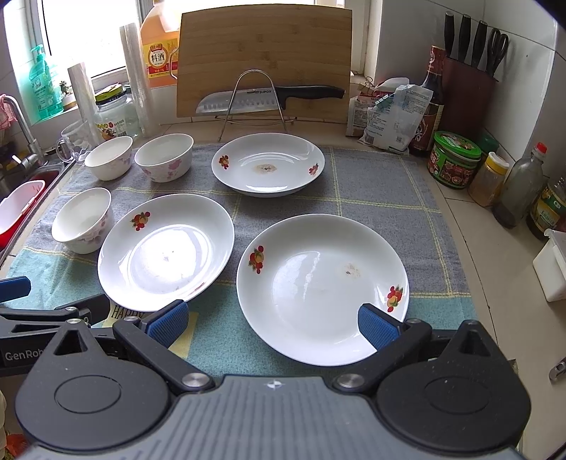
how far away is the point at column 295, row 180 from the camera in this shot
[inches]
Looks like 15.9 inches.

What's the depth of the point at column 212, row 120 in this frame? [inches]
23.1 inches from the camera.

From the camera, how far is the point at column 251, row 280? [inches]
10.7 inches.

Depth of the point at column 382, row 176 from the viewer? [inches]
Its depth is about 16.7 inches.

In this picture, how far from the camera is the point at column 420, row 315? [inches]
Its depth is about 10.2 inches.

State how much farther from the camera the point at column 159, row 220 is than the point at column 422, row 347. [inches]
The point at column 159, row 220 is 10.7 inches farther back.

Quick check: how far is the point at column 422, row 347 from the point at column 295, row 180? [inches]
The distance is about 14.0 inches.

